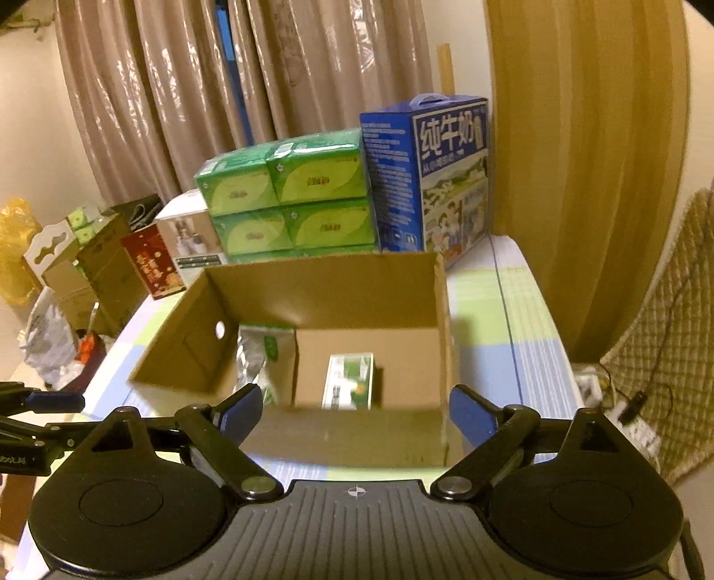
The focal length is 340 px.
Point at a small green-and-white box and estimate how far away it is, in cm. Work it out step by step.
Location: (350, 379)
Edges: (325, 380), (372, 381)
Span in pixels = √((372 − 325)² + (381 − 380)²) = 47 px
Actual span ≈ 6.0 cm
Distance from the camera = focal length × actual span / span in pixels = 340 × 6.0 / 47 = 43.4 cm
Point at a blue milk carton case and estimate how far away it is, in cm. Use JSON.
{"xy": [429, 179], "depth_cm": 44.9}
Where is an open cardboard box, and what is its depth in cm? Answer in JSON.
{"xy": [348, 440], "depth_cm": 29.2}
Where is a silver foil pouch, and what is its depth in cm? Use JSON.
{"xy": [252, 357], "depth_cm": 43.4}
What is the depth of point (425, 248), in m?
0.511
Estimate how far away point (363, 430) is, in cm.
27.7
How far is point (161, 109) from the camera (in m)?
1.172
